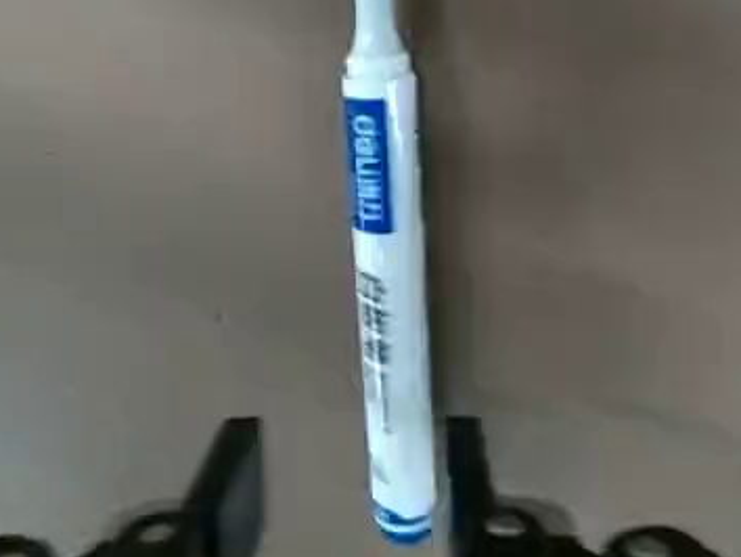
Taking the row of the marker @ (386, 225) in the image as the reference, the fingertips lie below it.
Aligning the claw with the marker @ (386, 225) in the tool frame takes 6 millimetres right and 41 millimetres up.
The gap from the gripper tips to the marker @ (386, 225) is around 44 millimetres.
